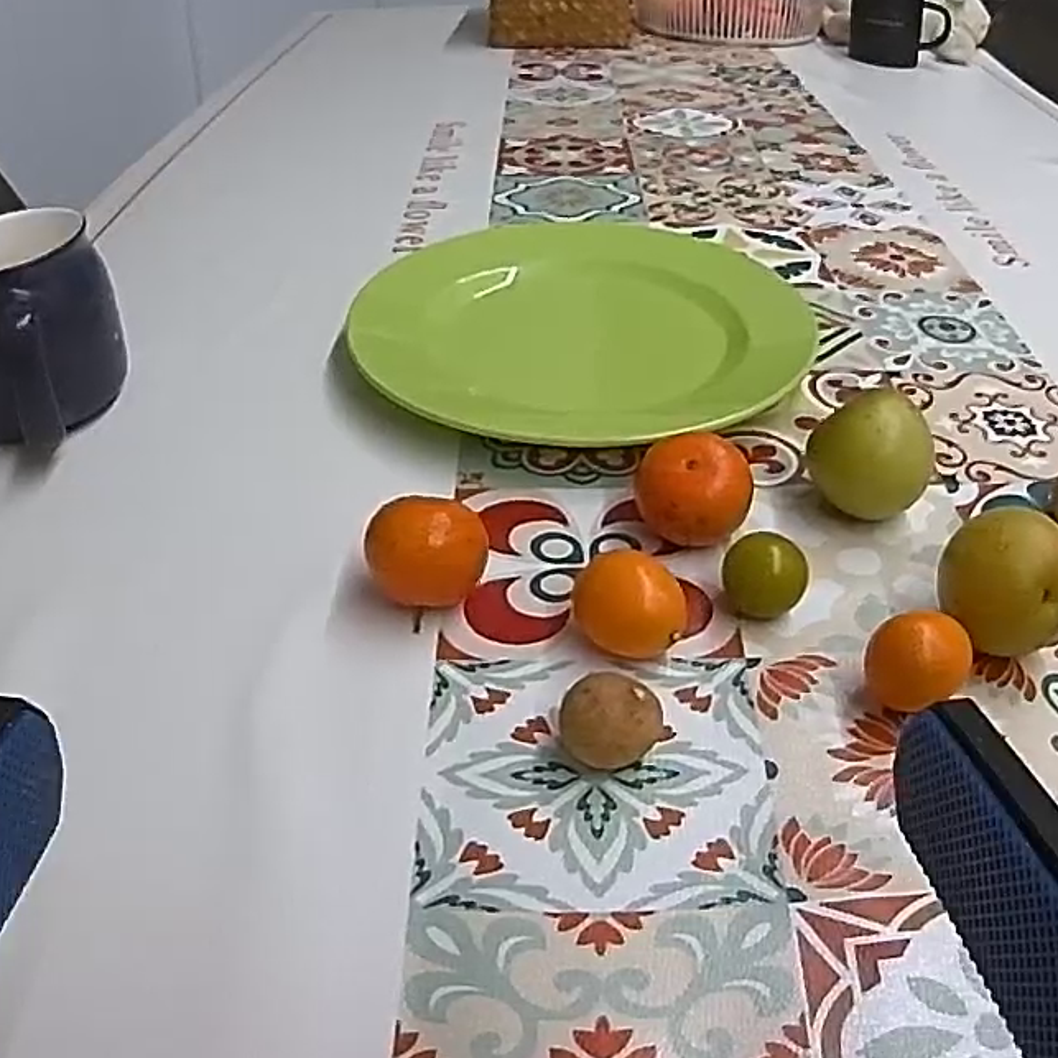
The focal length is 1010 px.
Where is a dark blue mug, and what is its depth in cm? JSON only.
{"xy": [27, 329], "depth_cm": 38.3}
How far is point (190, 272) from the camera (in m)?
0.588
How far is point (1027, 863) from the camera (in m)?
0.076
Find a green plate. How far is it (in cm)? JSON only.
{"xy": [530, 329], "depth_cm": 49.2}
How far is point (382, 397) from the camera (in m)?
0.458
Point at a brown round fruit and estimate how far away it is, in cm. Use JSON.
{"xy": [612, 714], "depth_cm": 26.8}
